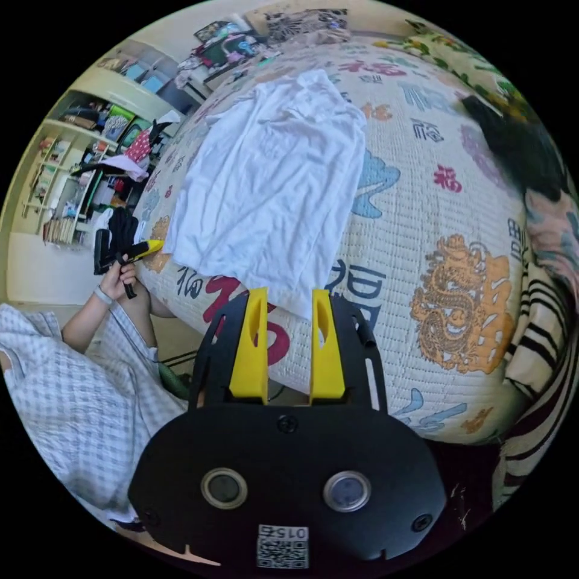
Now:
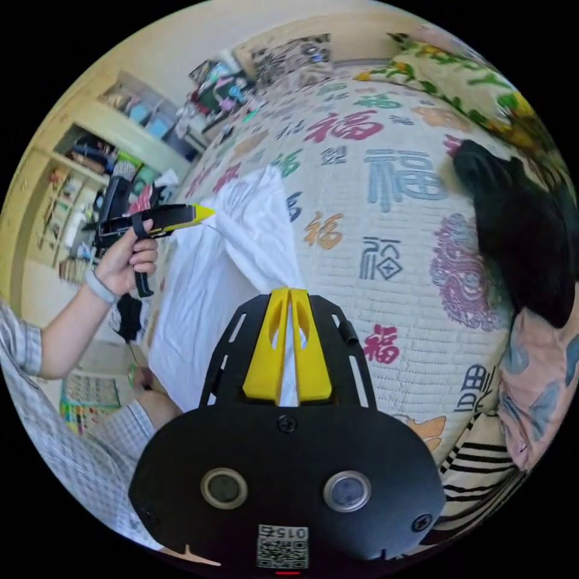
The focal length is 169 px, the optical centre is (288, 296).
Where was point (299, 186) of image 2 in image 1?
[344, 89]
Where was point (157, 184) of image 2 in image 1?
[158, 121]
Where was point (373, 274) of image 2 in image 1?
[424, 137]
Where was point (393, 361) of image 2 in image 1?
[459, 192]
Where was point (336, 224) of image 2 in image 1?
[385, 109]
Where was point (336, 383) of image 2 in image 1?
on the gripper
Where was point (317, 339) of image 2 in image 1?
moved
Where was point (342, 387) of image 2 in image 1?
on the gripper
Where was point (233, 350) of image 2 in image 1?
on the gripper
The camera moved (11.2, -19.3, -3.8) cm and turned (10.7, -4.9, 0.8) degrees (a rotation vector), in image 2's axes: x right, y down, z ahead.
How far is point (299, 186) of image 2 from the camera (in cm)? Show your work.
In image 1: (344, 89)
Lens distortion: too large to triangulate
Depth ≈ 28.5 cm
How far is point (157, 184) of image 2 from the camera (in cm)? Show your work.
In image 1: (158, 121)
Lens distortion: too large to triangulate
Depth ≈ 76.7 cm
